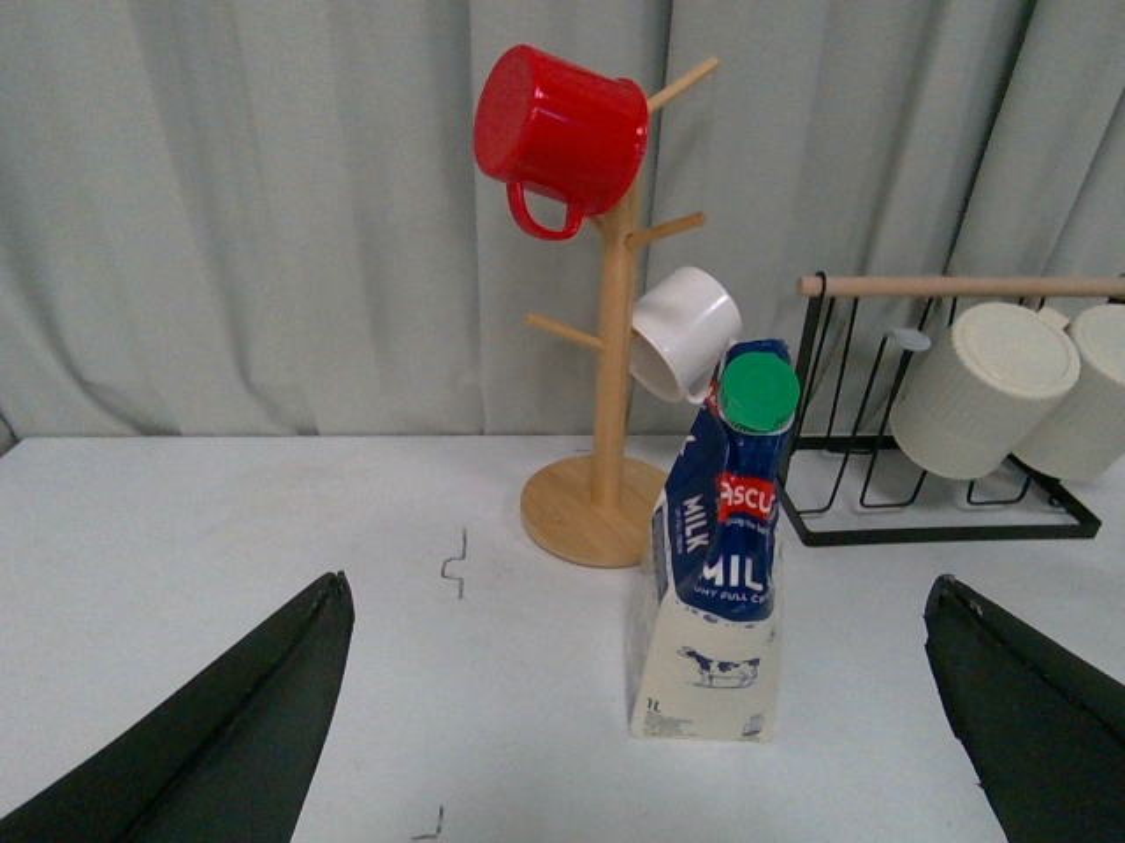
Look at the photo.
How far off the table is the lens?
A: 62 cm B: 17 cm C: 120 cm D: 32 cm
D
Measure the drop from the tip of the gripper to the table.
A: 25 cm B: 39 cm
A
